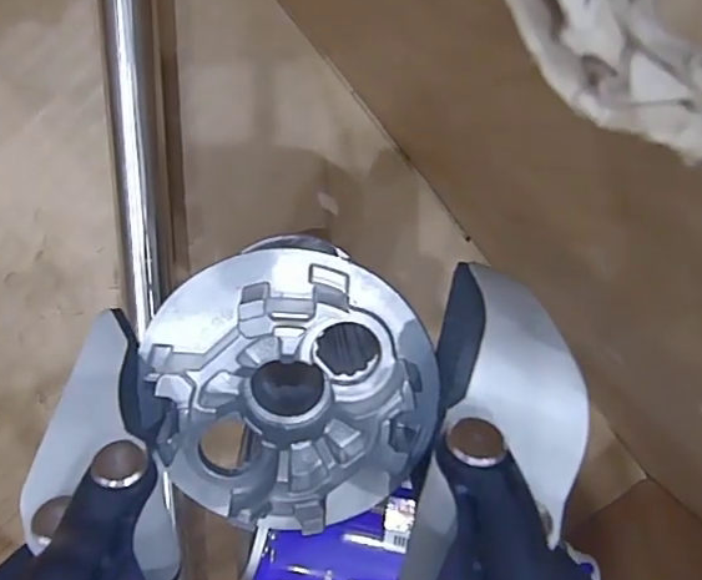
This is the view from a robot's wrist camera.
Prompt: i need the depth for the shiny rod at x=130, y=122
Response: About 16 cm from the camera.

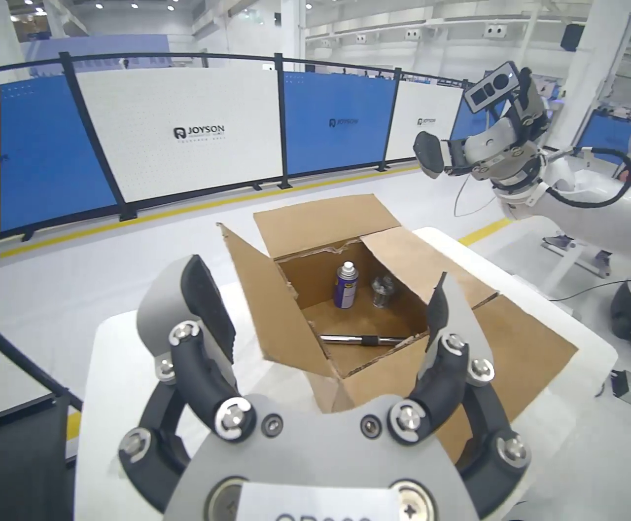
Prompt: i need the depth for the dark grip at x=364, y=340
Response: About 45 cm from the camera.

